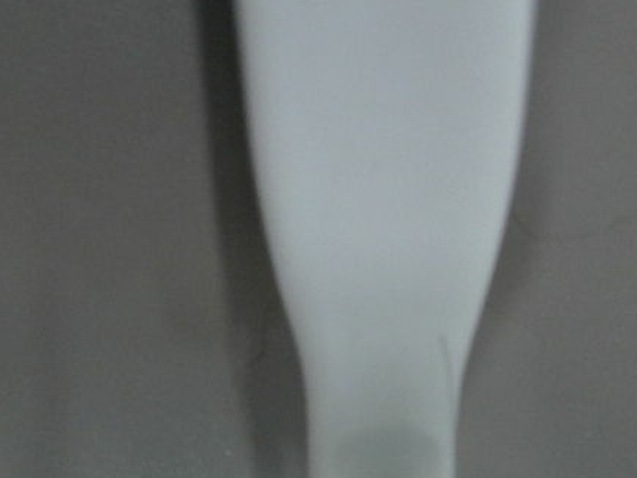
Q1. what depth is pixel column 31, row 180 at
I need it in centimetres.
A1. 14.3

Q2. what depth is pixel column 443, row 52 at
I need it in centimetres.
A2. 13.2

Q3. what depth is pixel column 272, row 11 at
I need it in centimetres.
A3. 12.9

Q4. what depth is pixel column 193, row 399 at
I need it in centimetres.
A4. 16.5

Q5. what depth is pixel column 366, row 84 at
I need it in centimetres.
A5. 13.2

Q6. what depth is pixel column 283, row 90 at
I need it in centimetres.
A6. 13.2

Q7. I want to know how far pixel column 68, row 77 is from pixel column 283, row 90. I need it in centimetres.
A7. 4.4

